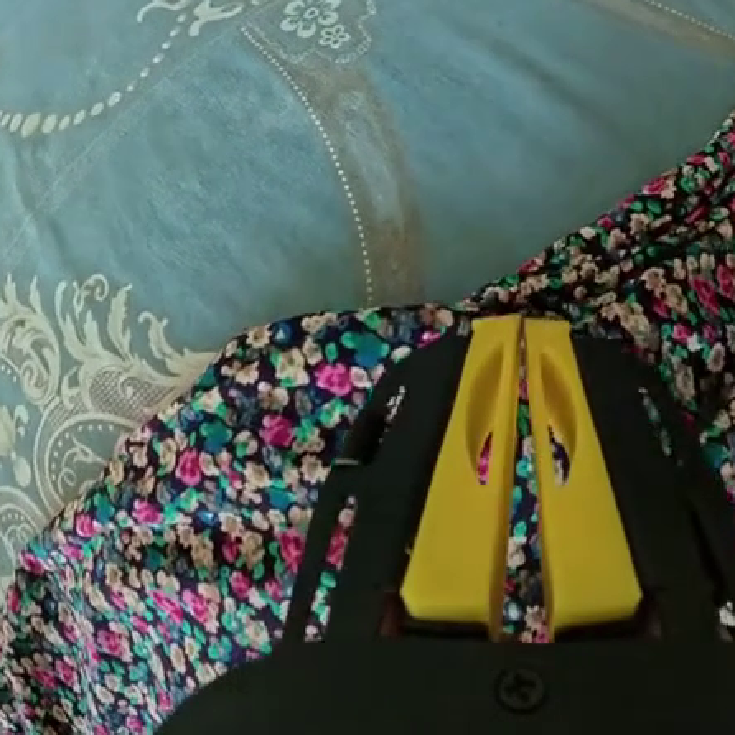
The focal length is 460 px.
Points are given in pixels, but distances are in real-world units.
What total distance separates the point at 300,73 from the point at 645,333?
0.913ft

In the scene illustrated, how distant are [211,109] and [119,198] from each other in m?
0.089

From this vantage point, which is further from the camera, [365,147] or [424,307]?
[365,147]

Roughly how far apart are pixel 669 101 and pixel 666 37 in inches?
2.46

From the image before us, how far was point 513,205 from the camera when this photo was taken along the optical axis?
254mm

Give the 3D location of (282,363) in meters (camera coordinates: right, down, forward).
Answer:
(-0.042, -0.002, 0.232)

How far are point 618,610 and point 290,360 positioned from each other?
193 mm

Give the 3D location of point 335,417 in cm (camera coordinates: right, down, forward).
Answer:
(-1.6, 2.4, 22.9)

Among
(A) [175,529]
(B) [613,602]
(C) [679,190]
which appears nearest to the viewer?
(B) [613,602]

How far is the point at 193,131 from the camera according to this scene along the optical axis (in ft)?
0.976

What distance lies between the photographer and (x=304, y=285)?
27.7cm

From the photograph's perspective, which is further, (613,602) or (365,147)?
(365,147)

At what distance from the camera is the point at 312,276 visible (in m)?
0.277

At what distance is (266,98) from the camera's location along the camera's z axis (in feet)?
0.946

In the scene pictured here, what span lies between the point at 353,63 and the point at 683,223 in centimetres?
23.8

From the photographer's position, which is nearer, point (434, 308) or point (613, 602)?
point (613, 602)

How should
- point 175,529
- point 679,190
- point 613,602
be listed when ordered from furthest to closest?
1. point 175,529
2. point 679,190
3. point 613,602

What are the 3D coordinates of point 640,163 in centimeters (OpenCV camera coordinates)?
(16.4, -13.0, 23.7)

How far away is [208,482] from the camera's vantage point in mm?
243

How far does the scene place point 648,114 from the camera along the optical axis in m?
0.236

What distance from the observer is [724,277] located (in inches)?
7.99

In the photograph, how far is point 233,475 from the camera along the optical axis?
0.240 metres
